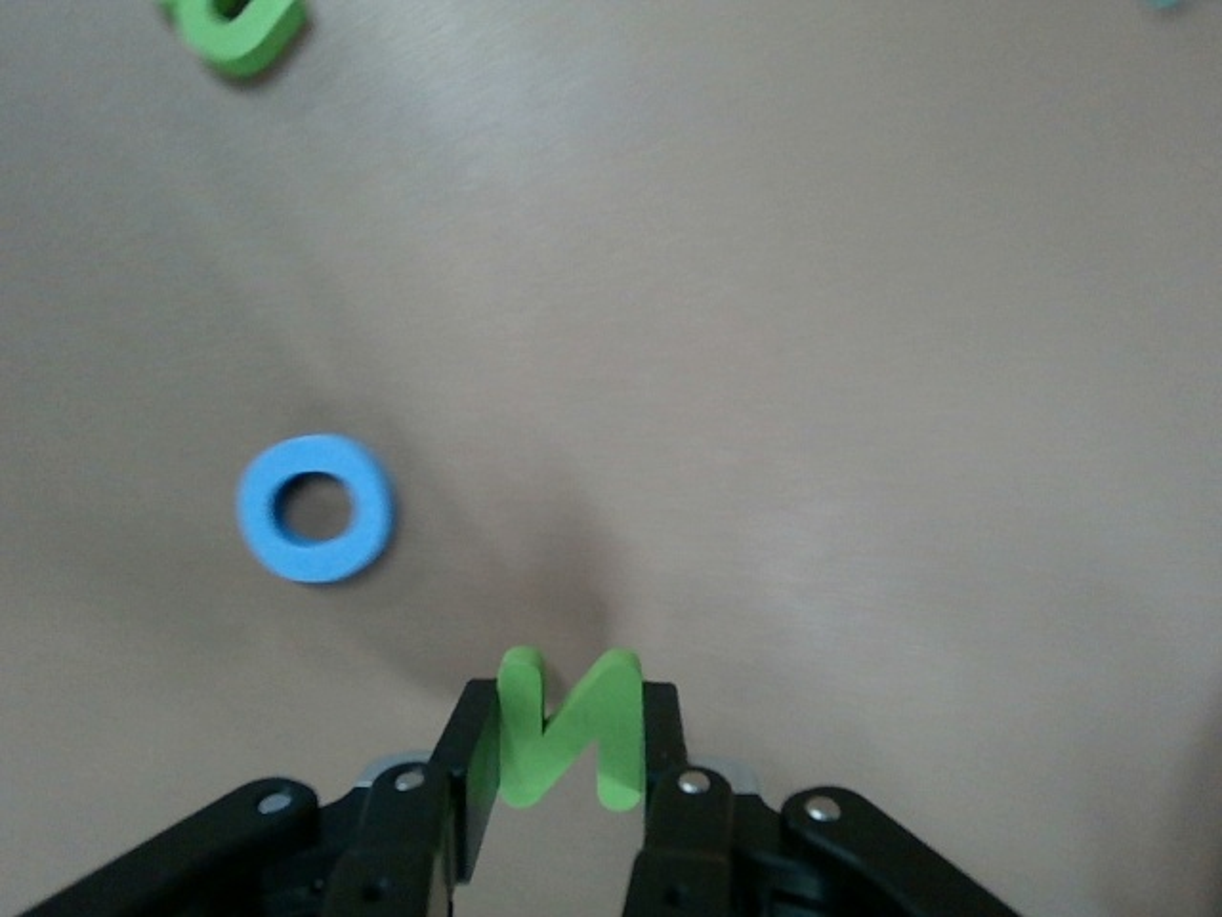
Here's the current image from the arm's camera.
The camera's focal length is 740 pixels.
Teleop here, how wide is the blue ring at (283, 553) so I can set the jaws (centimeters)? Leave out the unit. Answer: 3
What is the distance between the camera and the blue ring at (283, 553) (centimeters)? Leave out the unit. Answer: 16
